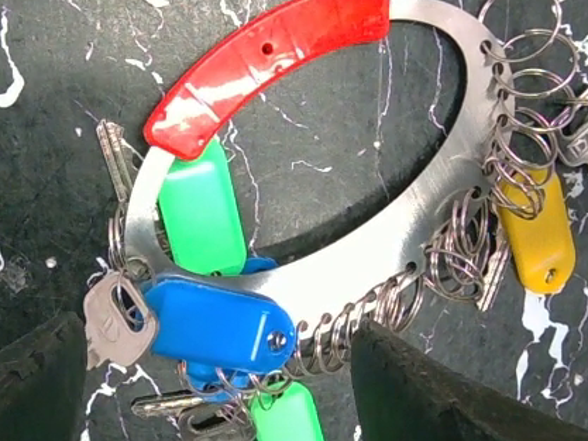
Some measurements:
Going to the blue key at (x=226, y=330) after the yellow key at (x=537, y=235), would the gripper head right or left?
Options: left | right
left
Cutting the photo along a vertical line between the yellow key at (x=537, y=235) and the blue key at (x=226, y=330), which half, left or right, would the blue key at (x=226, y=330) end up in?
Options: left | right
left
